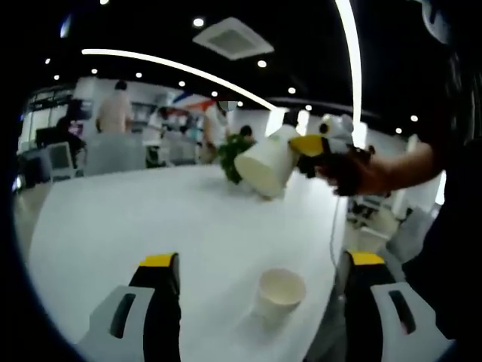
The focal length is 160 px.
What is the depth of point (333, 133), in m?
0.267
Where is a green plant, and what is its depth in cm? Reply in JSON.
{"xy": [236, 145], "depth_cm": 76.9}
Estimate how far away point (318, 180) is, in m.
1.789
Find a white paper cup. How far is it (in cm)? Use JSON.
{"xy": [282, 289], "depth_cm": 19.5}
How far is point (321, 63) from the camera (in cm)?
222.7
